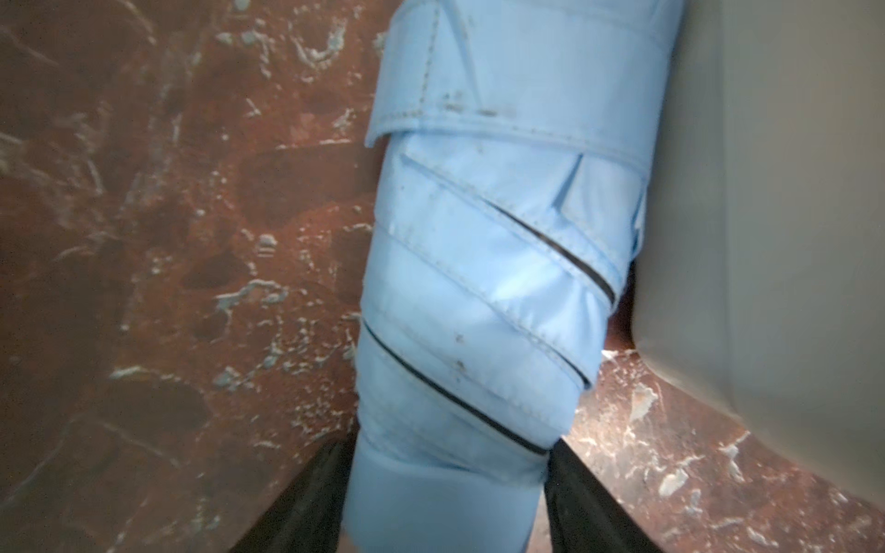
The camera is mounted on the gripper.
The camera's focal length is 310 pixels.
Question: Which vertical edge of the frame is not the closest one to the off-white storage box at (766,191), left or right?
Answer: Left.

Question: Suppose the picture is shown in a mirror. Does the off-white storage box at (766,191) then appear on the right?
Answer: No.

